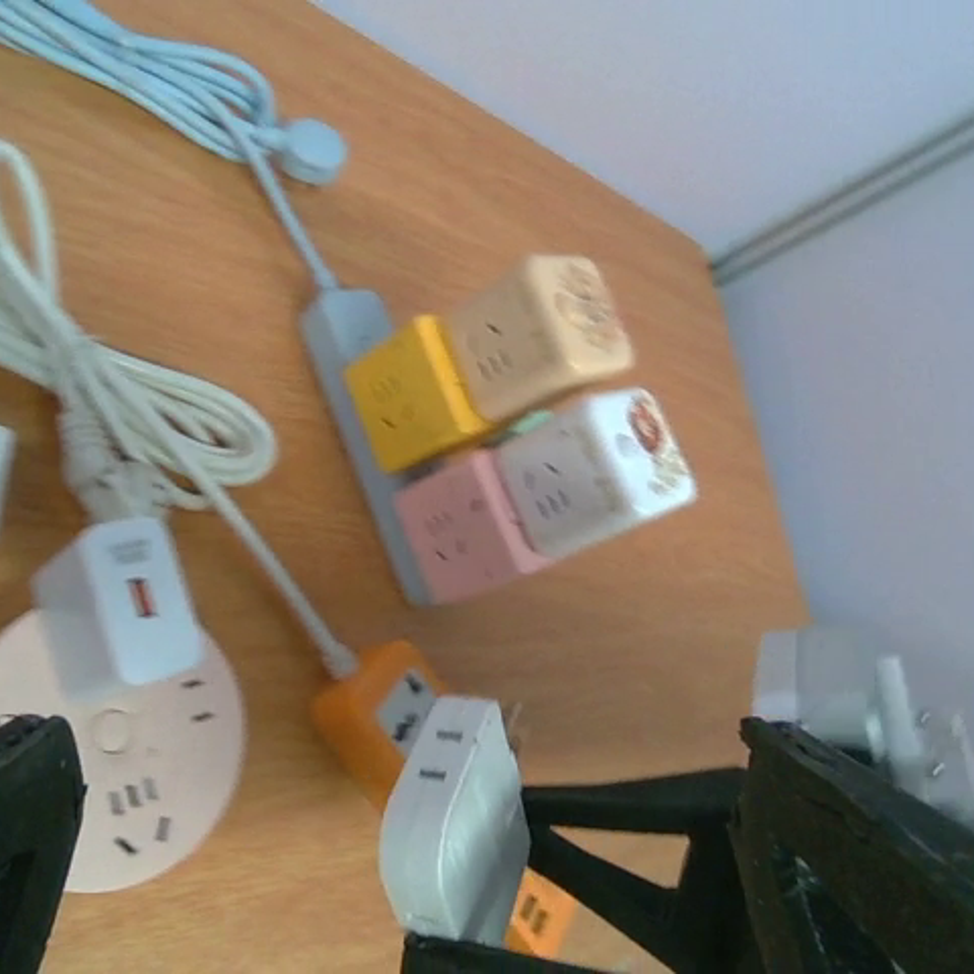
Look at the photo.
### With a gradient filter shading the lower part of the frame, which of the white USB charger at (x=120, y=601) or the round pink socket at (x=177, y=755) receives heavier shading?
the round pink socket

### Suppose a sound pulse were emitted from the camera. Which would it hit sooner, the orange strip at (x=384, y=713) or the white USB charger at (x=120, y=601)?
the white USB charger

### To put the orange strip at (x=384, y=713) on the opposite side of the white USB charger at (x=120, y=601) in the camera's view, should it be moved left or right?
left

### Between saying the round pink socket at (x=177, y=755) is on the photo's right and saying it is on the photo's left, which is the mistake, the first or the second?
the first

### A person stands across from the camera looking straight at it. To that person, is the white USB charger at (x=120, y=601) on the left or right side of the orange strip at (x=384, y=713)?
right

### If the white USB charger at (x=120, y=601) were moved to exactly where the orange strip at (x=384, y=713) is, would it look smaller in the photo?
yes

